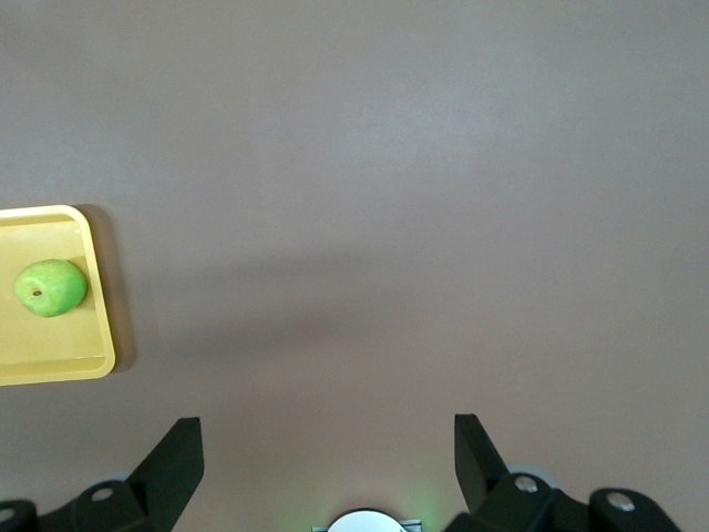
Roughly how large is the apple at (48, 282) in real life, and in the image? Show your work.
Actual span ~ 7.8 cm
Edges: (38, 262), (63, 312)
Span in the image = sqrt((63 - 38)**2 + (312 - 262)**2) = 56 px
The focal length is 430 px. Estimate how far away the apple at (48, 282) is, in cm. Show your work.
Depth = focal length * actual span / span in the image = 430 * 7.8 / 56 = 59.9 cm
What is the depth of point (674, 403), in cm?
66.0
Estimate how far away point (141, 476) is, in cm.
11.4
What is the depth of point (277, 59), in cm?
58.0
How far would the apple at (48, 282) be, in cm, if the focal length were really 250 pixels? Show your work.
Depth = focal length * actual span / span in the image = 250 * 7.8 / 56 = 34.8 cm
